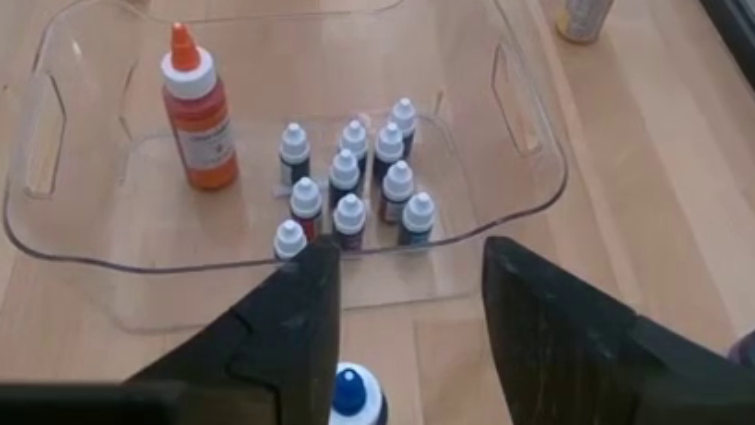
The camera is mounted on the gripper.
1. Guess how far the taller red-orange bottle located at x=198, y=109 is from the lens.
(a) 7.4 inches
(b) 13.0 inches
(b) 13.0 inches
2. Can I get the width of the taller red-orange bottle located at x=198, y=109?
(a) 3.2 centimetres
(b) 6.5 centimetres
(a) 3.2 centimetres
